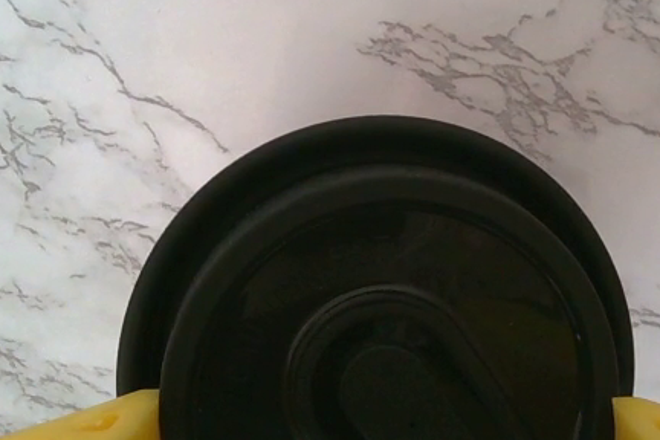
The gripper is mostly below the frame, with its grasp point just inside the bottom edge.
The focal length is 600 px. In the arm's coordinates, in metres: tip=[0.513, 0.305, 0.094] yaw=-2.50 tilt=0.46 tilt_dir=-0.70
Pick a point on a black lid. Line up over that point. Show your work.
Black lid: pixel (385, 283)
Where the gripper would land: (388, 428)
Gap right in the image ≈ 0.000 m
Gap up in the image ≈ 0.024 m
Image right, in the arm's axes = (cos(yaw), sin(yaw)) = (cos(-2.50), sin(-2.50)) = (-0.801, -0.598)
Image up, in the arm's axes = (-sin(yaw), cos(yaw)) = (0.598, -0.801)
Move = gap right × image right + gap up × image up = 0.000 × (-0.801, -0.598) + 0.024 × (0.598, -0.801) = (0.014, -0.019) m
New position = tip + move = (0.513, 0.305) + (0.014, -0.019) = (0.527, 0.286) m
Length of the move = √(0.014² + (-0.019)²) = 0.024 m
Lined up already (within 0.02 m)? 0.024 ≥ 0.02, so no
